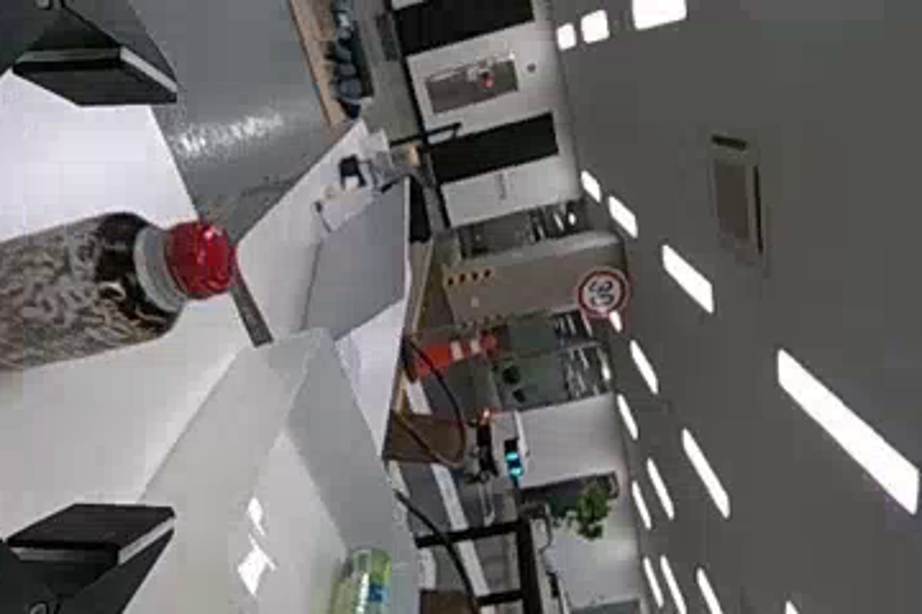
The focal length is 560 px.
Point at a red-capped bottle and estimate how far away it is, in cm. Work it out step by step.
Location: (90, 285)
Edge pixels: (87, 222), (118, 346)
Apparent size = √((118 - 87)² + (346 - 222)²) = 128 px
Physical size ≈ 6.0 cm
Distance = focal length × physical size / apparent size = 560 × 6.0 / 128 = 26.2 cm
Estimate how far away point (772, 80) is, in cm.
316.8
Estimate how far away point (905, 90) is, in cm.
226.4
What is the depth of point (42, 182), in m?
0.339
